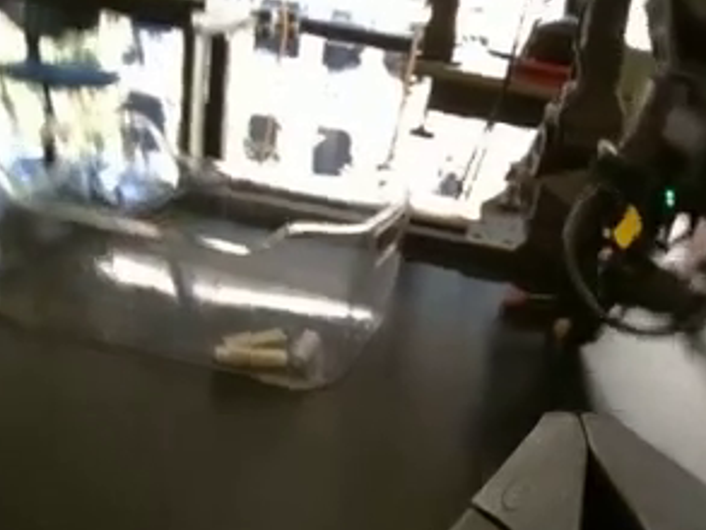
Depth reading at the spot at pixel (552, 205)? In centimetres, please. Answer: Roughly 60.9 cm.
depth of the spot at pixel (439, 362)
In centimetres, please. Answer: Roughly 55.1 cm.
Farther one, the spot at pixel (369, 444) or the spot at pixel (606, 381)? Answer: The spot at pixel (606, 381).
